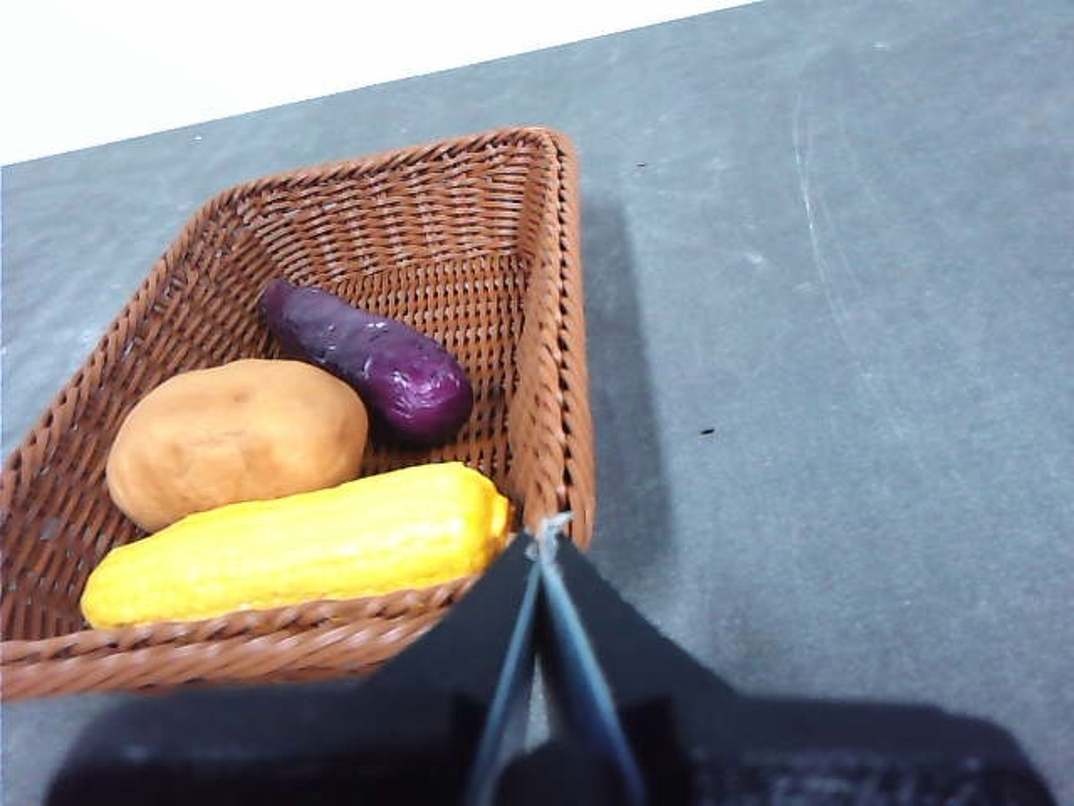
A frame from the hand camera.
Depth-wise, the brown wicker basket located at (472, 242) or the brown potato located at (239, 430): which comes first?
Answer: The brown potato
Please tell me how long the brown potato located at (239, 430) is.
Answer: Approximately 83 mm
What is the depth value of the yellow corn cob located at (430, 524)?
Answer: Approximately 213 mm
